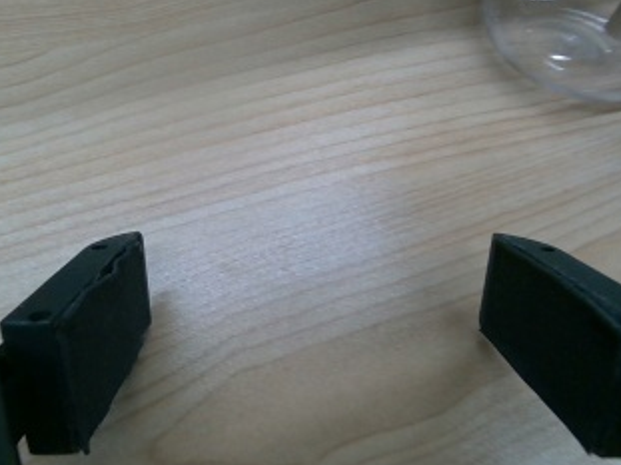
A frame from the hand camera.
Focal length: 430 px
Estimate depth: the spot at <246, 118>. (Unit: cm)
~13.4cm
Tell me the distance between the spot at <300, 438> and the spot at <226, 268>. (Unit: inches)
~1.7in
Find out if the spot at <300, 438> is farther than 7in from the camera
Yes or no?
no
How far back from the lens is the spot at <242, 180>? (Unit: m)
~0.122m
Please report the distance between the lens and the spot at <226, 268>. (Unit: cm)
~10.9cm
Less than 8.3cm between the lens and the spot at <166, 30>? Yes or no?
no
